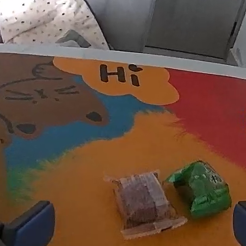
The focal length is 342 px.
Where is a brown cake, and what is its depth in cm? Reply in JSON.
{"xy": [147, 201], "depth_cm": 26.2}
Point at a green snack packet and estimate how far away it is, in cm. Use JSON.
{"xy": [201, 190], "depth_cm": 27.2}
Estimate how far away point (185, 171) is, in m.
0.286
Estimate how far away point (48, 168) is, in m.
0.298
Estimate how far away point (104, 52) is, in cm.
47.6
